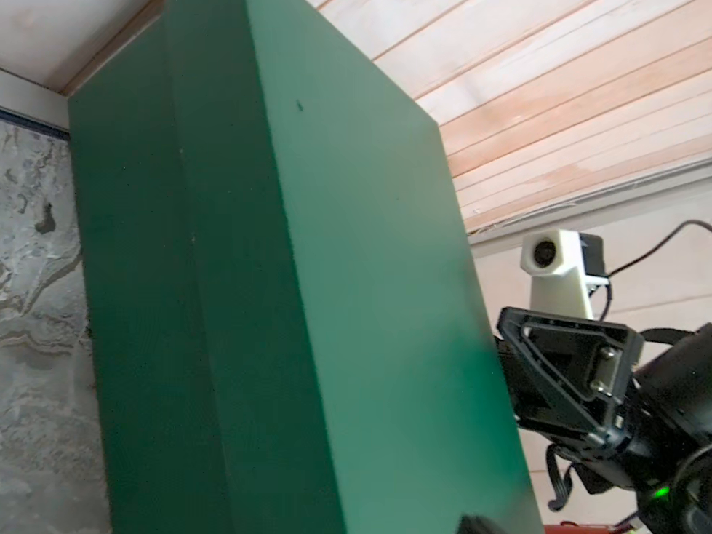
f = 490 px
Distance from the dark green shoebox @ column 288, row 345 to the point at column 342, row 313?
2.6cm
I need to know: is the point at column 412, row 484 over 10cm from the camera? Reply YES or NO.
YES
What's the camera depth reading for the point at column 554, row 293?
41.4cm
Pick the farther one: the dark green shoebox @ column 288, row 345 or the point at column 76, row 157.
the point at column 76, row 157
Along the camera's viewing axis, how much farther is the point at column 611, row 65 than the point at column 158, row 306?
24.0cm
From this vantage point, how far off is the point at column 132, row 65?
20.0cm
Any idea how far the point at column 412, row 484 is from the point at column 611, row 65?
35.8cm
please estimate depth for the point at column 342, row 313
17.3cm
